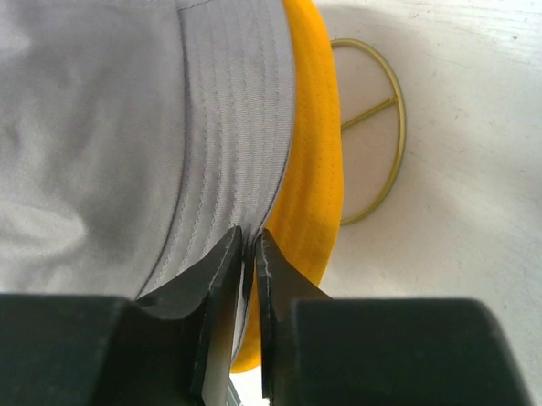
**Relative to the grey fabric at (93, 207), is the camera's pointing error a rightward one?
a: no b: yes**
b

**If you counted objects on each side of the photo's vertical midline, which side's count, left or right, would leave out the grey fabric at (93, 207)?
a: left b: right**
b

